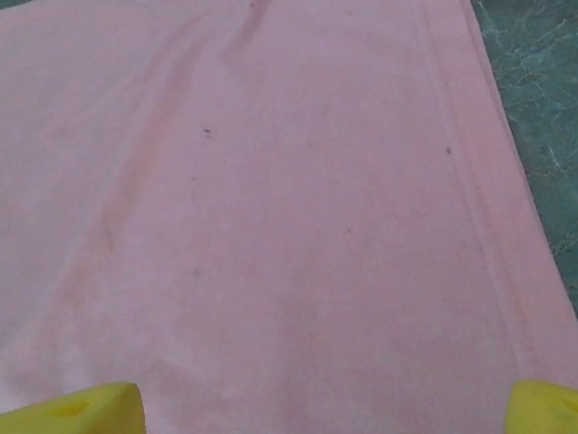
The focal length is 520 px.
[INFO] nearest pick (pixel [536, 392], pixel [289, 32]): Pixel [536, 392].
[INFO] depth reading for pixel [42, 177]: 27 centimeters.
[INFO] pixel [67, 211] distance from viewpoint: 26 centimeters.
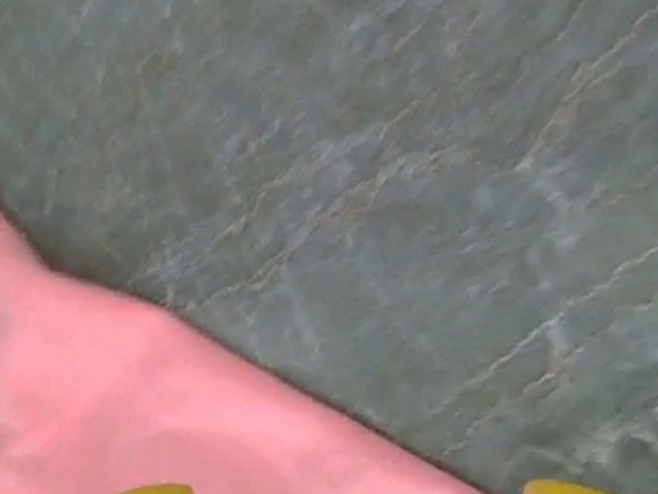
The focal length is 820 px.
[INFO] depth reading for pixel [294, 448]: 23 centimeters.
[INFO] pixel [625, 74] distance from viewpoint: 21 centimeters.
